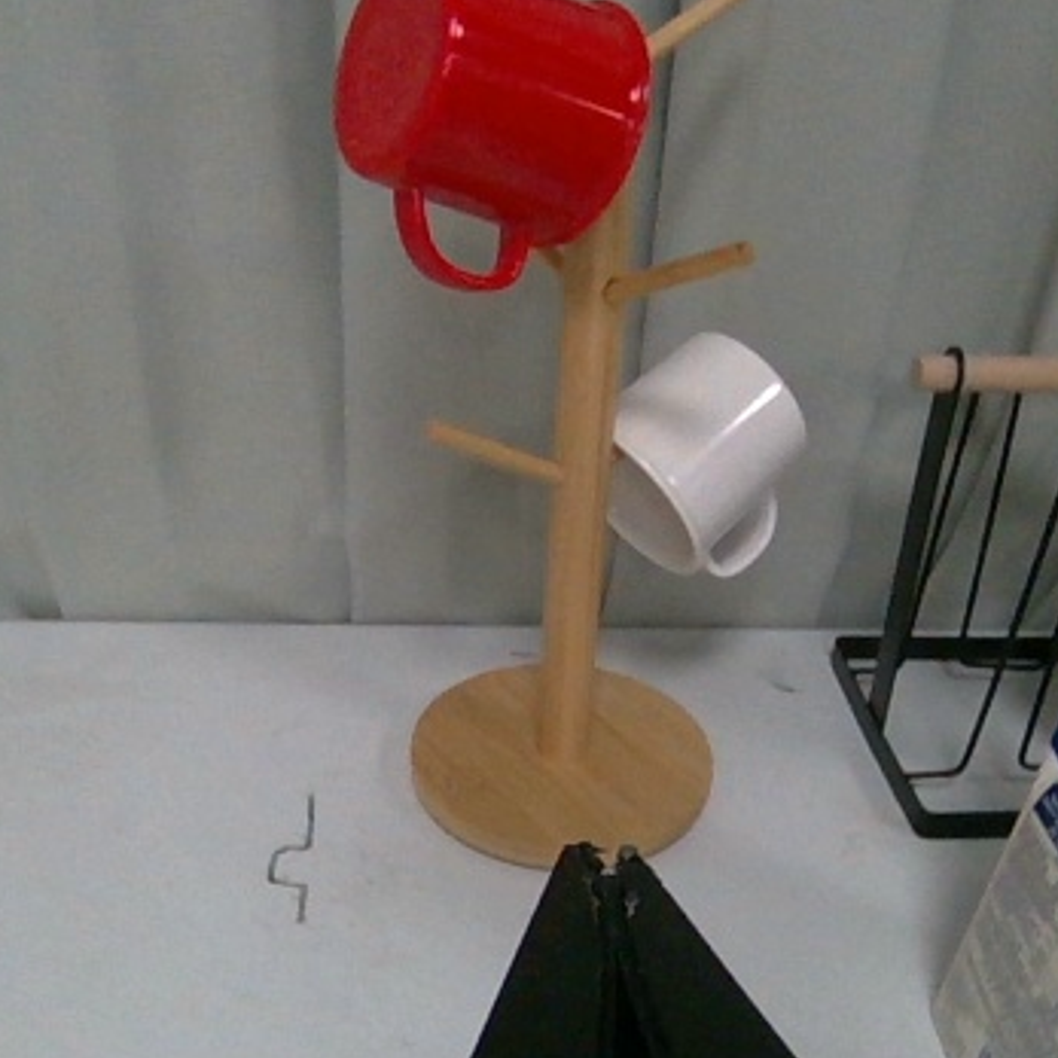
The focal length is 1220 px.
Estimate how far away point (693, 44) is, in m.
0.44
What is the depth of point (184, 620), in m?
0.61
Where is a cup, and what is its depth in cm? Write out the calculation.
Pixel: (705, 428)
Edge pixels: (661, 564), (740, 343)
Apparent size = √((740 − 661)² + (564 − 343)²) = 235 px
Physical size ≈ 9.1 cm
Depth = focal length × physical size ÷ apparent size = 1220 × 9.1 ÷ 235 = 47.2 cm
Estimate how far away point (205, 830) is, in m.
0.49
